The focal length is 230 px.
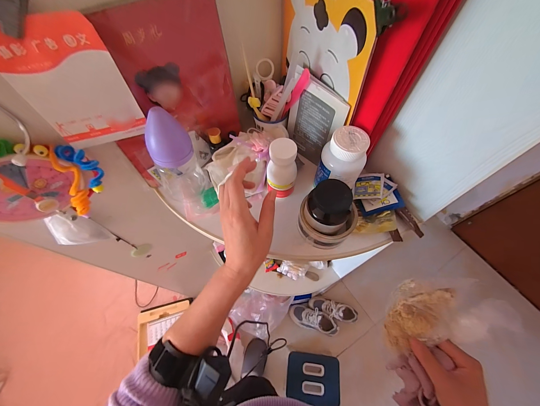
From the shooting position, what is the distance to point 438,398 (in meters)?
0.305

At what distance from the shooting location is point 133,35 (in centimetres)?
26.2

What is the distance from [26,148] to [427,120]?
50.7cm

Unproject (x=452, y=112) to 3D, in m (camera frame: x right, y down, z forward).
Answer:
(0.211, -0.104, 0.264)

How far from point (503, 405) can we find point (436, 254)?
30.39 inches

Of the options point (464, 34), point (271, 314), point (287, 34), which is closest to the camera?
point (464, 34)

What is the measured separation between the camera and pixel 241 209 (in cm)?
27.6

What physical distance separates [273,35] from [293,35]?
46 mm

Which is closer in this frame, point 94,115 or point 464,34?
point 464,34

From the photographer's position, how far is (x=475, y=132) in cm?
25.4

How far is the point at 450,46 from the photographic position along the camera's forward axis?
23.6 centimetres

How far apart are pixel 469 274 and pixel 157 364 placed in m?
1.788

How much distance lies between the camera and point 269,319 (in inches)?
44.09

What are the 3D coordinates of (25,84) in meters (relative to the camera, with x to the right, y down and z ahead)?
(-0.261, -0.127, 0.244)

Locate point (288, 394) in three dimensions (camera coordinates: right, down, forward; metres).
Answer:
(0.081, 0.843, 1.009)

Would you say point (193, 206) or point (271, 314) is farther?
point (271, 314)

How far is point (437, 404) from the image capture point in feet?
1.019

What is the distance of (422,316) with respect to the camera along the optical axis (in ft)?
1.032

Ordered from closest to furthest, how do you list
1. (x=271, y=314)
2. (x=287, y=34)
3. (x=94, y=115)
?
(x=94, y=115) < (x=287, y=34) < (x=271, y=314)

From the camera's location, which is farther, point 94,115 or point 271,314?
point 271,314

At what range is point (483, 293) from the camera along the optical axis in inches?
53.46

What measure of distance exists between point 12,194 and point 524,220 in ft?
6.269

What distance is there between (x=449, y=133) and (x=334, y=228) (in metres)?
0.182
